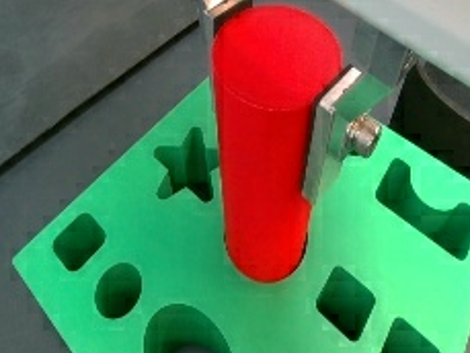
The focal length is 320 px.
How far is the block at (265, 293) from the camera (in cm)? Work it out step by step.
Physical span ≈ 25.3 cm
Edge pixels: (40, 235), (465, 346)
Apparent span = √((465 − 40)² + (346 − 235)²) = 439 px
Depth = focal length × physical span ÷ apparent span = 320 × 25.3 ÷ 439 = 18.4 cm
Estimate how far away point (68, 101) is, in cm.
31.8
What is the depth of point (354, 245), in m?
0.200
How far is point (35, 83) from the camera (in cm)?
30.1
